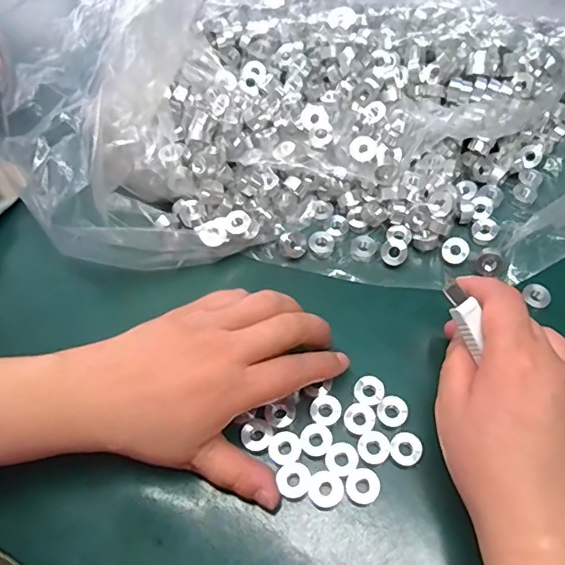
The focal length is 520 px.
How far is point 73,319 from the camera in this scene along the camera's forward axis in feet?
1.253

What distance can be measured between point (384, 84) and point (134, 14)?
180 millimetres

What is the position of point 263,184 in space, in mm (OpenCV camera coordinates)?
(-13, -69, 372)

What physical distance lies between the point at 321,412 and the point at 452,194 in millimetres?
179

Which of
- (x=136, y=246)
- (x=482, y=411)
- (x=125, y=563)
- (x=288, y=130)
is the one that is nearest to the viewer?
(x=482, y=411)

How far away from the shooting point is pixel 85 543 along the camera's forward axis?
0.276 metres

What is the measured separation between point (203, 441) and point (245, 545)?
2.33 inches

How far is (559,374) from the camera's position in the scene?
0.226 meters

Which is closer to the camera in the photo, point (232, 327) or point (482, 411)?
point (482, 411)

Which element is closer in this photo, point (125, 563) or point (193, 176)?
point (125, 563)

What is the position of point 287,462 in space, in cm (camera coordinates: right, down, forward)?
(0.4, 10.0, 28.4)

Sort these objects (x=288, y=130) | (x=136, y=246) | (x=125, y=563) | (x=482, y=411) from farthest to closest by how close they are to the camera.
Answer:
(x=288, y=130) → (x=136, y=246) → (x=125, y=563) → (x=482, y=411)

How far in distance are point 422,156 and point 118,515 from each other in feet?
1.019

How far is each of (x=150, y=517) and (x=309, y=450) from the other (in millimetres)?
91

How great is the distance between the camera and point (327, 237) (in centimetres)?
36.4

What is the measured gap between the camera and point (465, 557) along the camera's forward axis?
0.840 feet

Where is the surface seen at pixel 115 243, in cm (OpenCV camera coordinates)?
(-10.7, -2.5, 34.6)

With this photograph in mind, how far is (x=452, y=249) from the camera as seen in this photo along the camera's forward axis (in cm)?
34.6

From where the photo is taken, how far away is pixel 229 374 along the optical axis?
0.874 feet

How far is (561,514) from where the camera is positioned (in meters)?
0.207

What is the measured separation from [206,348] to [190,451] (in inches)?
2.14

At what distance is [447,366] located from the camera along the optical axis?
26.5 centimetres

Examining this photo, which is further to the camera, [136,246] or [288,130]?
[288,130]
